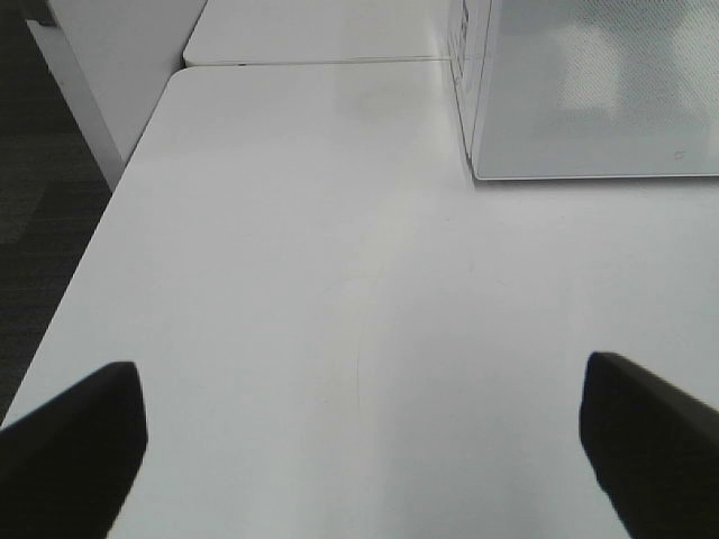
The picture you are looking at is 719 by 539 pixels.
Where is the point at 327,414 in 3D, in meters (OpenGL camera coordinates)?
(-0.021, -0.118, -0.387)

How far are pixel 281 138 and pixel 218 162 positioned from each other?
0.242 ft

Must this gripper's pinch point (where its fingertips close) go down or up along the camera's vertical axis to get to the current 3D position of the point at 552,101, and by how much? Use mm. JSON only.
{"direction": "up", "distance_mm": 151}

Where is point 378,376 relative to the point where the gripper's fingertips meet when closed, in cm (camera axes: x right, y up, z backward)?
(1.5, -6.4, -28.4)

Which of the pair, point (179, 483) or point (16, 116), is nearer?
point (179, 483)

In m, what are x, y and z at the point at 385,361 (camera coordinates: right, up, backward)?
(0.021, -0.086, -0.413)

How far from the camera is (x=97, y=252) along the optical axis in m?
0.510

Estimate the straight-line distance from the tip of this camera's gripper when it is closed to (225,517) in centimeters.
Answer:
27.4

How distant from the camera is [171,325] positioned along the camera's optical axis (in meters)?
0.448

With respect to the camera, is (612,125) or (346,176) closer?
(612,125)

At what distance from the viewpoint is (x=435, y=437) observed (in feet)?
1.218

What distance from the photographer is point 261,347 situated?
42.8 centimetres

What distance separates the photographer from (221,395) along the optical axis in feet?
1.317

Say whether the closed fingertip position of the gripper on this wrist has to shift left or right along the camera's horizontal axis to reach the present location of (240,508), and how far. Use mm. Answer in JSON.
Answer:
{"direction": "left", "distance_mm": 72}

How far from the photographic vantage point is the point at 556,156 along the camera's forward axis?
0.506 meters

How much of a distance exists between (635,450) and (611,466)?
1.0 cm

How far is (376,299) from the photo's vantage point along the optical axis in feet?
1.488

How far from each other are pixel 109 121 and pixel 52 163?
145.4cm

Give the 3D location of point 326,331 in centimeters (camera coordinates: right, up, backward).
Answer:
(-2.4, -6.8, -43.5)

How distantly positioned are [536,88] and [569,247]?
138 millimetres

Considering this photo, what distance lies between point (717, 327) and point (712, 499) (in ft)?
1.316

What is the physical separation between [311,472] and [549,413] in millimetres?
164

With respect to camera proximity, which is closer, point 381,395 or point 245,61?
point 381,395

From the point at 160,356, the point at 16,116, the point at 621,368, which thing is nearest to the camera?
the point at 621,368

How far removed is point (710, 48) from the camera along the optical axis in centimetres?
42.3

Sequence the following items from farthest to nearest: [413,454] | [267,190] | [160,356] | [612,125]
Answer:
1. [267,190]
2. [612,125]
3. [160,356]
4. [413,454]

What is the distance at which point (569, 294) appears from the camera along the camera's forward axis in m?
0.446
